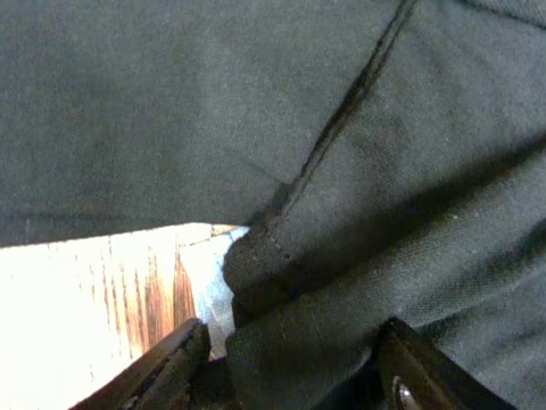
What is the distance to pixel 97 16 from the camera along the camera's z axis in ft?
0.311

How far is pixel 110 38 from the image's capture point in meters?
0.093

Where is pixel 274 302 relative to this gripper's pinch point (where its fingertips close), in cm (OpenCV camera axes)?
(-0.5, -0.9, 0.2)

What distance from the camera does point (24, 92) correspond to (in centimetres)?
9.8

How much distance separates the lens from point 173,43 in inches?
3.61

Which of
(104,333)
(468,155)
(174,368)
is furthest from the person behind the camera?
(104,333)

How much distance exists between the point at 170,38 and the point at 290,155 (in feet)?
0.135

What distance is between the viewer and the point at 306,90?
0.303 feet

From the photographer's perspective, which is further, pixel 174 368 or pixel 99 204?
pixel 99 204

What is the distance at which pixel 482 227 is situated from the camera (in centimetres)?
8.6

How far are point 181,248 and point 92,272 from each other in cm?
2.8

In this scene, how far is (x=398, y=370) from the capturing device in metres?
0.064

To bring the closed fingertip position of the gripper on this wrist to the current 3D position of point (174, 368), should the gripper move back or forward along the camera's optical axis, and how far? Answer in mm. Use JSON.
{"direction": "back", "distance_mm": 26}

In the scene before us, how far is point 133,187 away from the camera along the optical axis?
0.097 m

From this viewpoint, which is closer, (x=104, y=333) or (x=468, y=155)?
(x=468, y=155)

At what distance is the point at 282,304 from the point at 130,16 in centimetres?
8.2

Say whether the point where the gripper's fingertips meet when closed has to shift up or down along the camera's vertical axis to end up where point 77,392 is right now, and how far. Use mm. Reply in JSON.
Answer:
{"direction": "down", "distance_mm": 21}

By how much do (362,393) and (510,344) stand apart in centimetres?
4.4

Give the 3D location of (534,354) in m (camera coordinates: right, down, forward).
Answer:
(0.071, 0.041, 0.095)

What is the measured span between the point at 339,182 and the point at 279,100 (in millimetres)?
26

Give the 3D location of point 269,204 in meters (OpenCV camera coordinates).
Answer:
(-0.001, 0.000, 0.098)

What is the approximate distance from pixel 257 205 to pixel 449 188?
0.050m

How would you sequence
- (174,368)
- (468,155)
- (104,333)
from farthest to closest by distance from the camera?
1. (104,333)
2. (468,155)
3. (174,368)

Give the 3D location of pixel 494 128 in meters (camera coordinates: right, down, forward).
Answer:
(0.056, -0.019, 0.090)

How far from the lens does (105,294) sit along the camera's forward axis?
110 mm

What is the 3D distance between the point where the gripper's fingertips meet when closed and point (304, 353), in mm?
12

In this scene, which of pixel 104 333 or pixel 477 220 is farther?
pixel 104 333
